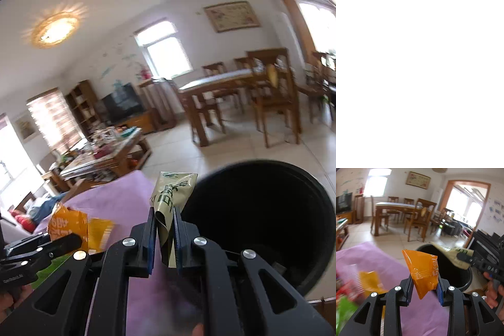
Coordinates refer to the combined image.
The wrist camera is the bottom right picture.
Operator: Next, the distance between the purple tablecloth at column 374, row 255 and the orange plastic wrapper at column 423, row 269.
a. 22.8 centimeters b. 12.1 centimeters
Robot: a. 22.8 centimeters
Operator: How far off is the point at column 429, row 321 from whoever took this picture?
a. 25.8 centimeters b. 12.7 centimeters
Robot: b. 12.7 centimeters
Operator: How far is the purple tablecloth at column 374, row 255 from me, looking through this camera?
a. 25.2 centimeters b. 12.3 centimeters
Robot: a. 25.2 centimeters
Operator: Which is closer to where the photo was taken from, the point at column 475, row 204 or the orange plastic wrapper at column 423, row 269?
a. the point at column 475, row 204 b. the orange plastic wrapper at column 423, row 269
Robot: b. the orange plastic wrapper at column 423, row 269
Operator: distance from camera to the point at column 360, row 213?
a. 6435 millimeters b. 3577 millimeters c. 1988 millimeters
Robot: c. 1988 millimeters
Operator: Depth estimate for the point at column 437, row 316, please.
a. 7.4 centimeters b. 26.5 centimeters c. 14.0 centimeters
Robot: c. 14.0 centimeters
